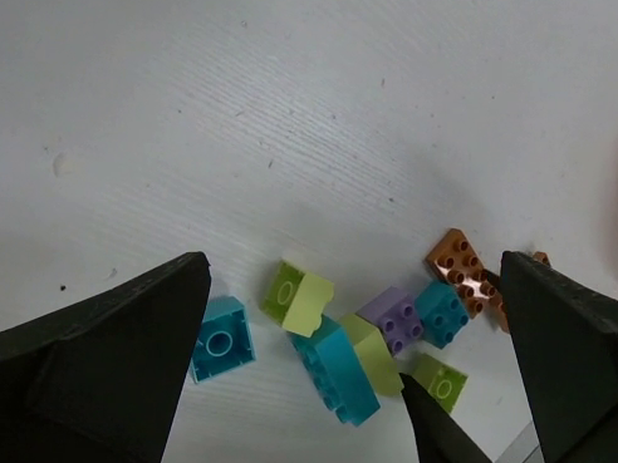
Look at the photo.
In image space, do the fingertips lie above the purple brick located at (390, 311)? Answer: Yes.
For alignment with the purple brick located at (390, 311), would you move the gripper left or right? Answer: The lateral correction needed for the purple brick located at (390, 311) is to the right.
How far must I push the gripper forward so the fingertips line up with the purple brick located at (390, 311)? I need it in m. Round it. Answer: In the gripper's forward direction, the gap from the tips to the purple brick located at (390, 311) measures 0.06 m.
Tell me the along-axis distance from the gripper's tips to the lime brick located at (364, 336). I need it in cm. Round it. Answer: Only counting the approach direction, the lime brick located at (364, 336) is forward of the fingertip plane by 4 cm.
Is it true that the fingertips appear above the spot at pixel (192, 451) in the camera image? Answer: Yes.
